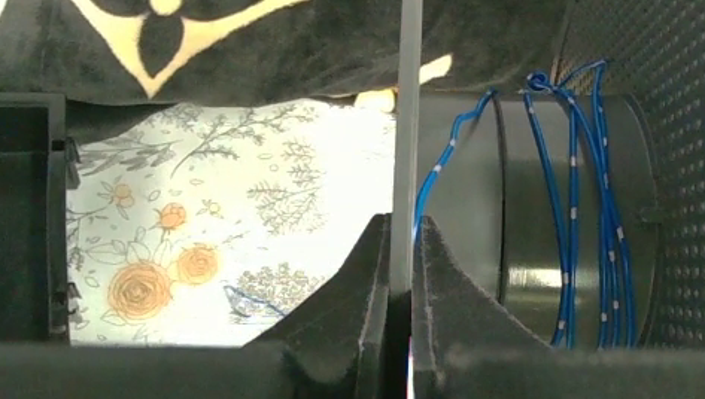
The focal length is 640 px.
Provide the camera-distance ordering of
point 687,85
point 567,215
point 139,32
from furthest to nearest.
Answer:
point 139,32, point 567,215, point 687,85

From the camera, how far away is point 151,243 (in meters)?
0.467

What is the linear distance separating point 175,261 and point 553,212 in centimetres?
36.3

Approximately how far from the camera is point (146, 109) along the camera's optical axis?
0.482m

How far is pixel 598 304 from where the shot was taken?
0.490 ft

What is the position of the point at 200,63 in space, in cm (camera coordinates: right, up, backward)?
(-9.8, 9.0, -42.4)

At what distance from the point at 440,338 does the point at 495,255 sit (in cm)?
7.6

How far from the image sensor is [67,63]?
417 millimetres

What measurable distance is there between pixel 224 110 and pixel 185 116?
2.9 cm

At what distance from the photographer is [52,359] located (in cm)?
3.6

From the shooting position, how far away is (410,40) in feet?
0.357

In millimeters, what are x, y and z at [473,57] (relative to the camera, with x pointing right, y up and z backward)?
(88, 104, -453)

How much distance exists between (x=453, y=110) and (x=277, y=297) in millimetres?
340

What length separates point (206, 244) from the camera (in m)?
0.478

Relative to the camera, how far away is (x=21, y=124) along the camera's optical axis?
0.414 metres

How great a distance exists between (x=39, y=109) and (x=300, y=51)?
0.160 meters

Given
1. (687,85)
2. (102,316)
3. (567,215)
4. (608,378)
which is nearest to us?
(608,378)

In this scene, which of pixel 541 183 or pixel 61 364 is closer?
pixel 61 364

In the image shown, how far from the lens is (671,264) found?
0.446ft

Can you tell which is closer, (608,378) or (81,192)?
(608,378)

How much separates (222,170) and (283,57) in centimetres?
11.4

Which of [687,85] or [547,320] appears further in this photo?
[547,320]

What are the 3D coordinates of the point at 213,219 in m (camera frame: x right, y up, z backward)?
(-0.100, -0.014, -0.485)
